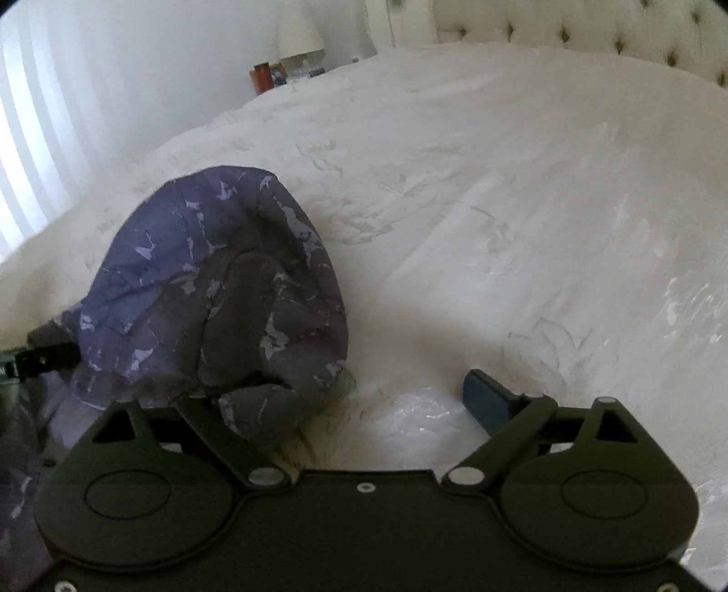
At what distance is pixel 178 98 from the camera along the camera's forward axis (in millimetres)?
993

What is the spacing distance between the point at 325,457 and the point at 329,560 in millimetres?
101

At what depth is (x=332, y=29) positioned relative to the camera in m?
1.016

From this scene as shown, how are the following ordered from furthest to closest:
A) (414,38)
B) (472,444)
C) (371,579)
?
1. (414,38)
2. (472,444)
3. (371,579)

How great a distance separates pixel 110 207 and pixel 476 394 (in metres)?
0.516

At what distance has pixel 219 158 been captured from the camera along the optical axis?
1.254 ft

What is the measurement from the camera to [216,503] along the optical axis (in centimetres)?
4.8

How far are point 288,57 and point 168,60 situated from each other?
50.0 centimetres

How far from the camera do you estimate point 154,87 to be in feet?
2.970

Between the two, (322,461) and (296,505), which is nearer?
(296,505)

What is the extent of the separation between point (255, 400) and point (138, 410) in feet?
0.155

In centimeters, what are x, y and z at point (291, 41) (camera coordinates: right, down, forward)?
(-31.5, -107.2, 101.8)

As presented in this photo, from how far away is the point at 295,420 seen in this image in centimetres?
12.1

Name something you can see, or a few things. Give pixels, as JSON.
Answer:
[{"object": "bright curtained window", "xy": [32, 150]}]

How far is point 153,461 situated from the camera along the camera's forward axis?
0.055 meters

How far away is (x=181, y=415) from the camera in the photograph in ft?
0.258

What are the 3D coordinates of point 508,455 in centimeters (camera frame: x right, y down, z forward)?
(3.0, 3.2, 6.4)

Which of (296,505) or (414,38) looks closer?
(296,505)
